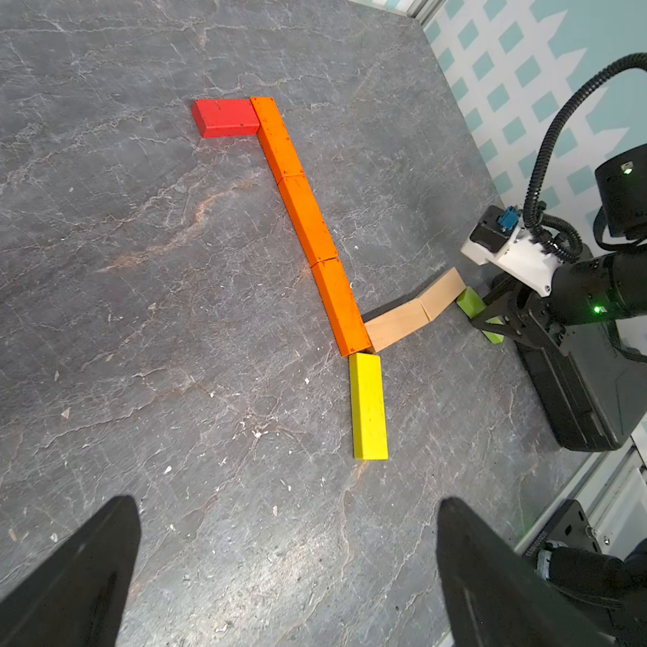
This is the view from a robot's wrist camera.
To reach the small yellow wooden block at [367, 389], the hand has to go right.
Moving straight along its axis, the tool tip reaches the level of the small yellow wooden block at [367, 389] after 21 cm.
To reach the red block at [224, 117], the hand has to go left.
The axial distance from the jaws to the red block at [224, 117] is 33 cm.
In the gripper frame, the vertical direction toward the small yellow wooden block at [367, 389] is down.
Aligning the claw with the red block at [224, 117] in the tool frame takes 6 cm left and 9 cm up.
